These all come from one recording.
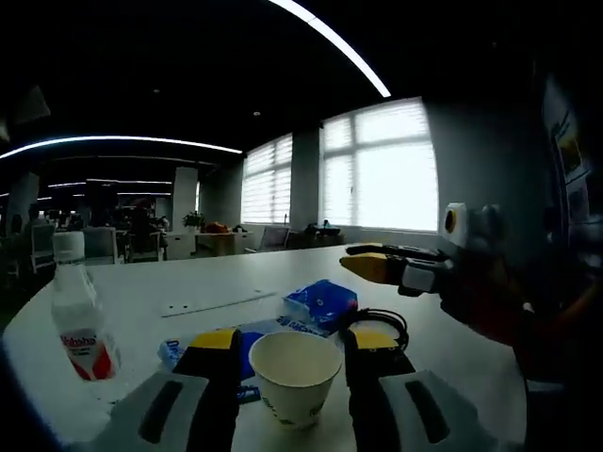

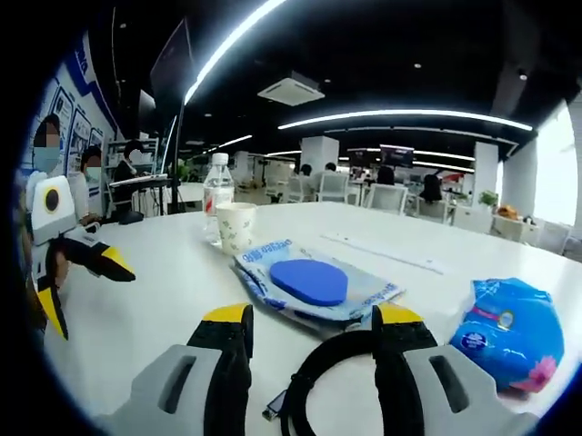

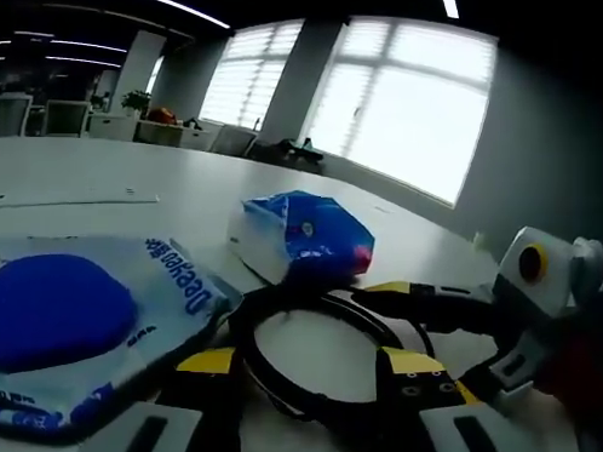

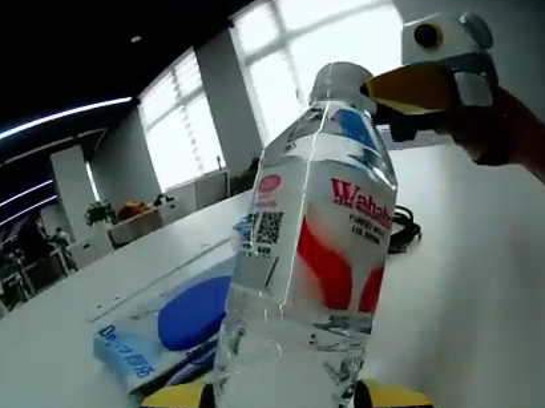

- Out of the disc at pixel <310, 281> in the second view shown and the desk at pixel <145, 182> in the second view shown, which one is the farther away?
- The desk is deeper.
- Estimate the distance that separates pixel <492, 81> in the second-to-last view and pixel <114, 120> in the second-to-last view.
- My estimate is 3.85 m.
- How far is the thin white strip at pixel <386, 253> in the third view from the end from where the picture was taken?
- Roughly 0.37 m from the viewpoint.
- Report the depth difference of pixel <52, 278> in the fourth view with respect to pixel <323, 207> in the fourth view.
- Pixel <52, 278> in the fourth view is 1.78 m farther back.
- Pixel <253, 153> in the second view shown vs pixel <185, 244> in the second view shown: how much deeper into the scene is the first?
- Depth difference is 5.00 m.
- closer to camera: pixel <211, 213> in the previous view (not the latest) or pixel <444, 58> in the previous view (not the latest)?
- Should be pixel <211, 213> in the previous view (not the latest).
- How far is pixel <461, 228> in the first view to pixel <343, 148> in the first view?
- They're about 3.01 m apart.
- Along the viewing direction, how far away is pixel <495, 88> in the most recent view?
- About 0.16 m.
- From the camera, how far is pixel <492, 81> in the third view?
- Around 1.51 m.
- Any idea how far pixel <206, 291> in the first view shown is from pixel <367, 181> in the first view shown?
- Looks like 2.54 m.
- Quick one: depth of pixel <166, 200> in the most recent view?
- The depth is 3.42 m.
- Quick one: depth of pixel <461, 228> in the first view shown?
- About 0.15 m.
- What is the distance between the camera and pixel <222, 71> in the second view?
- Roughly 2.43 m.
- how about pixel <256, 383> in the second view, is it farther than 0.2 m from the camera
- No
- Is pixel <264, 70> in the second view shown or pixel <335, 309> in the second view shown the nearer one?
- The nearer one is pixel <335, 309> in the second view shown.
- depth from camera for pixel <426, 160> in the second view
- 4.79 m or so.
